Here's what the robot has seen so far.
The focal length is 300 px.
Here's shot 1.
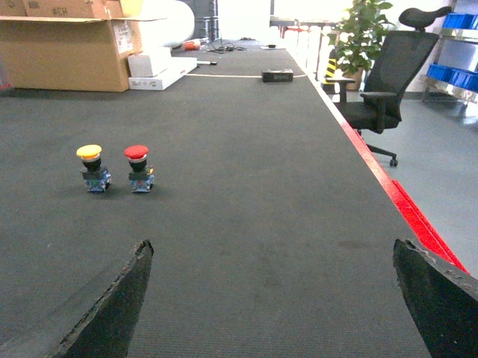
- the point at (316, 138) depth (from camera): 0.783 m
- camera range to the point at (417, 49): 1.993 m
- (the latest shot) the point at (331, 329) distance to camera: 0.318 m
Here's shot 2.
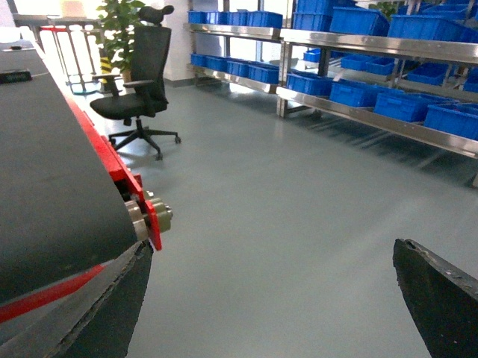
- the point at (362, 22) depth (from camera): 2.289 m
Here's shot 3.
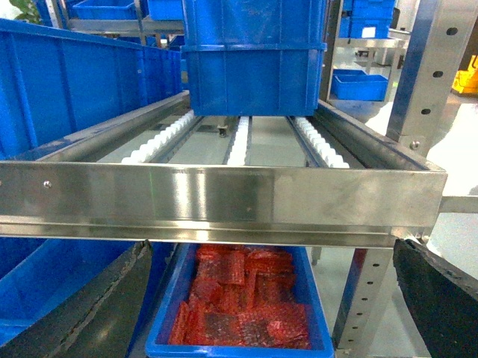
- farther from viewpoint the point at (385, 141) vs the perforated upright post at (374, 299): The perforated upright post at (374, 299)
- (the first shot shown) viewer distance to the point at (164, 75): 1.226 m
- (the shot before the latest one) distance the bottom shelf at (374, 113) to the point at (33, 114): 2.325 m
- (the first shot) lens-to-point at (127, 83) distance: 1.177 m
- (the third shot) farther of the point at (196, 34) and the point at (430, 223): The point at (196, 34)
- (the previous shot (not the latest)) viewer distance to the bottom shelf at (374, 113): 2.453 m
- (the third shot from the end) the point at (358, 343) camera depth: 0.306 m
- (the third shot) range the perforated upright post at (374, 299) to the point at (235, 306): 0.328 m
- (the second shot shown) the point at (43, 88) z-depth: 1.214 m
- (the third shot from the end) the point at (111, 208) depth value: 0.498 m
